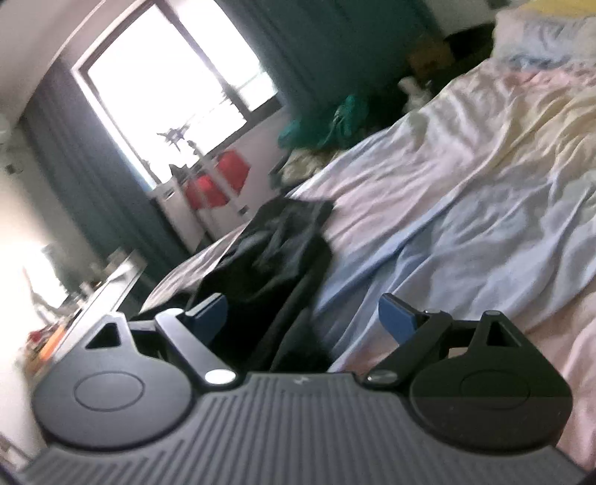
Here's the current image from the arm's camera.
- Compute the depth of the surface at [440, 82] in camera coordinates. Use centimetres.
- 96.2 cm.
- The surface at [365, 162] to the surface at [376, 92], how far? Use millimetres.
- 945 mm.
